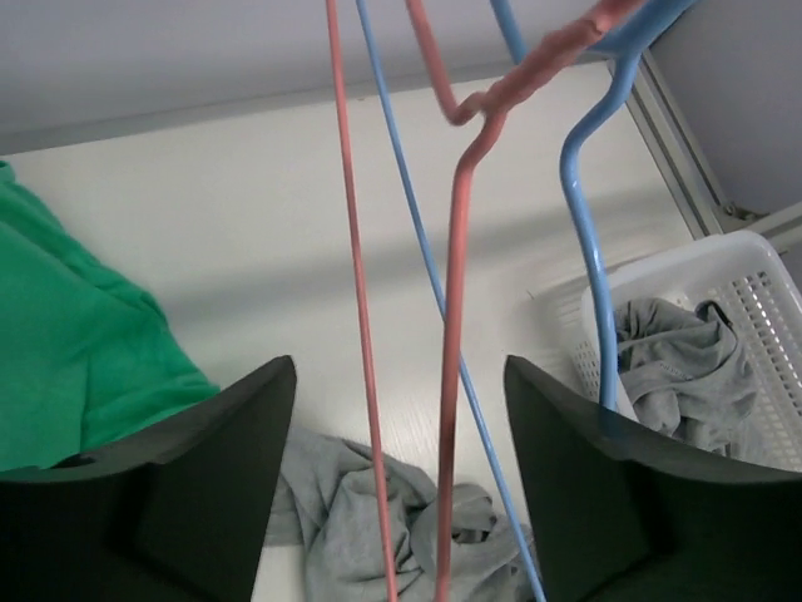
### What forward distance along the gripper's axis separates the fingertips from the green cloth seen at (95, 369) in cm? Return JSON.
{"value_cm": 14.3}

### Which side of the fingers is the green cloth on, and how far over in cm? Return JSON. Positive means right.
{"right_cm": -26.4}

